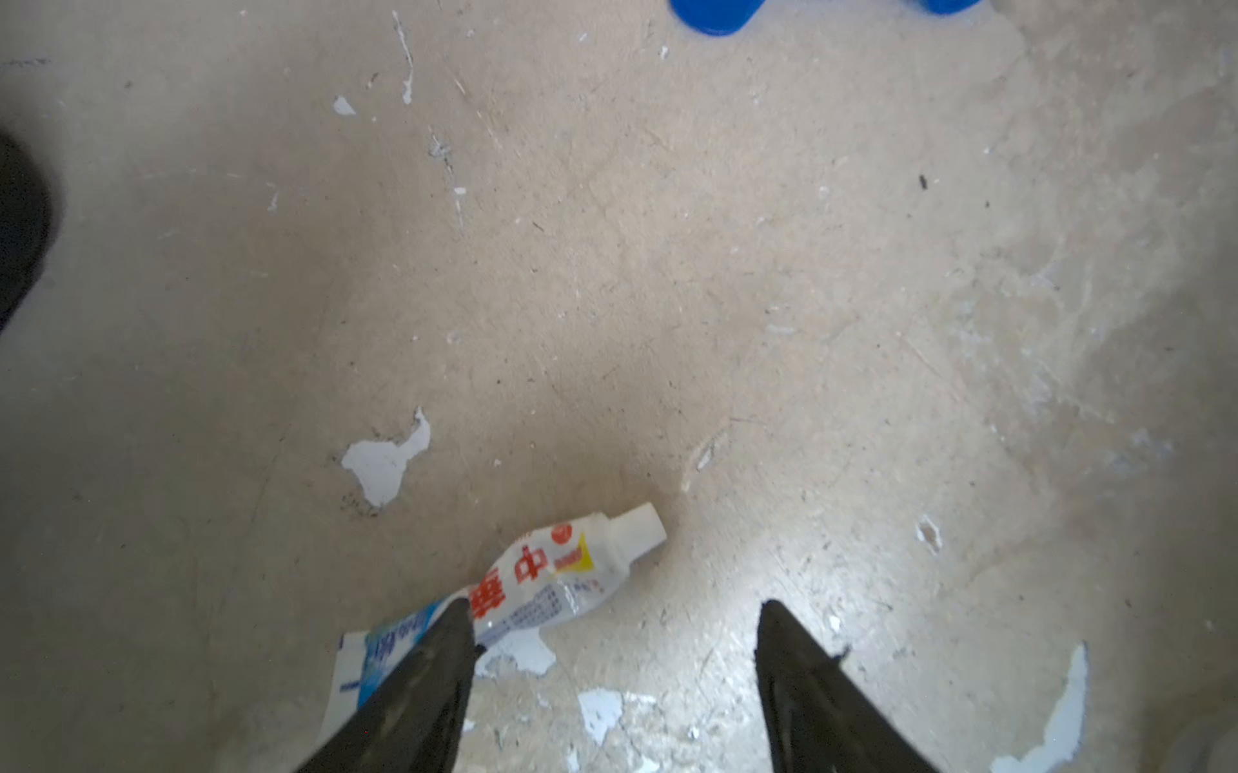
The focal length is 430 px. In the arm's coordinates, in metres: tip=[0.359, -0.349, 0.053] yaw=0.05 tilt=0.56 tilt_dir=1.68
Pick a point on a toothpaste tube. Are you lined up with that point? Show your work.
Toothpaste tube: at (542, 589)
Going straight down, the gripper lands at: (619, 584)
Gap right in the picture ≈ -0.022 m
Gap up in the picture ≈ -0.001 m
Picture right, in the arm's axes = (cos(yaw), sin(yaw)) = (cos(0.05), sin(0.05)) = (0.999, 0.050)
Picture up, in the arm's axes = (-sin(yaw), cos(yaw)) = (-0.050, 0.999)
Move = gap right × picture right + gap up × picture up = -0.022 × (0.999, 0.050) + (-0.001) × (-0.050, 0.999) = (-0.022, -0.002) m
Target = tip + move = (0.359, -0.349) + (-0.022, -0.002) = (0.337, -0.351) m
Distance to move = √((-0.022)² + (-0.002)²) = 0.022 m
Lined up (within 0.02 m)? 0.022 ≥ 0.02, so no
